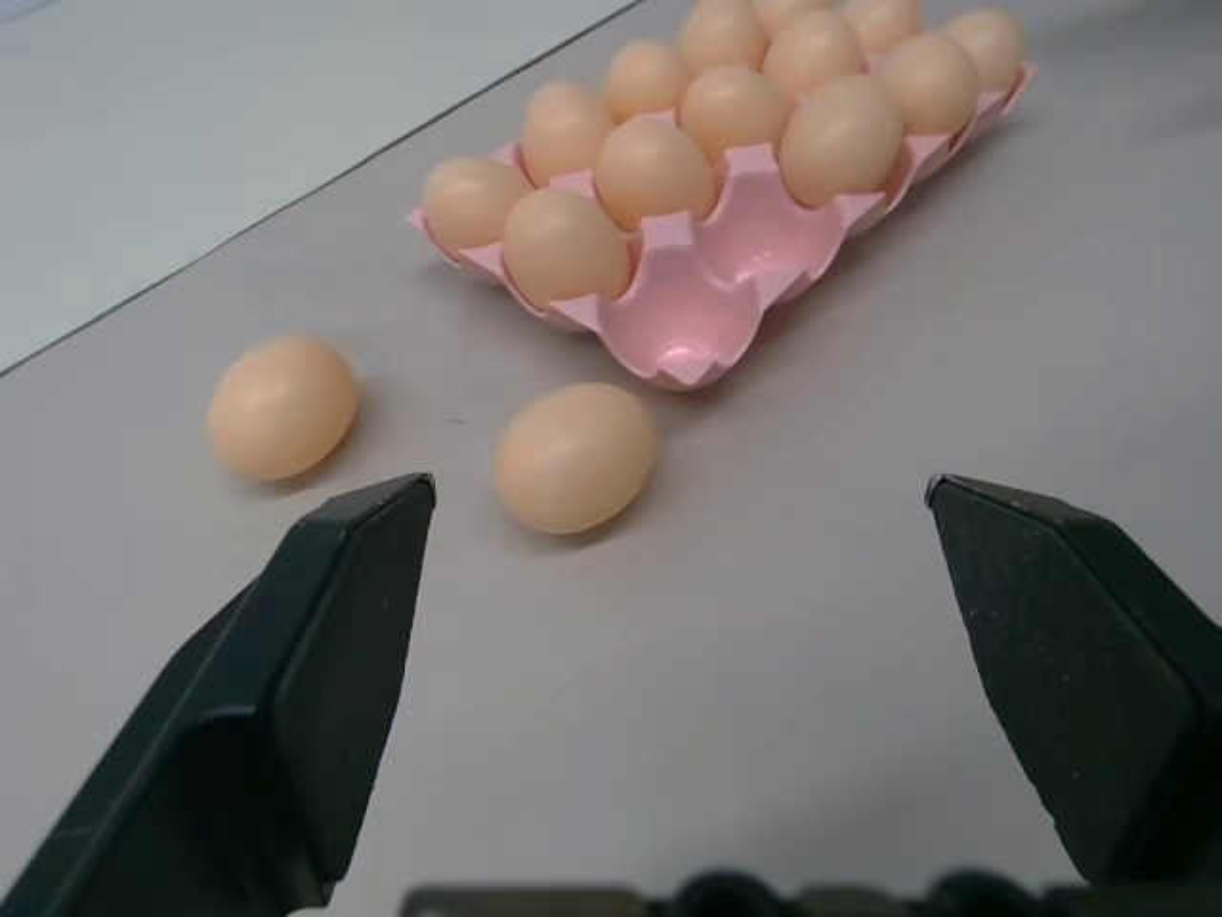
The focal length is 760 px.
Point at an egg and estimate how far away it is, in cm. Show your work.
Pixel: (575, 459)
Opposite edges: (498, 496), (652, 420)
Apparent size = √((652 − 498)² + (496 − 420)²) = 172 px
Real size ≈ 4.7 cm
Distance = focal length × real size / apparent size = 760 × 4.7 / 172 = 20.8 cm
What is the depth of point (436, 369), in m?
0.259
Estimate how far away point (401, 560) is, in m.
0.087
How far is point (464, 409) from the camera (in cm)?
24.7
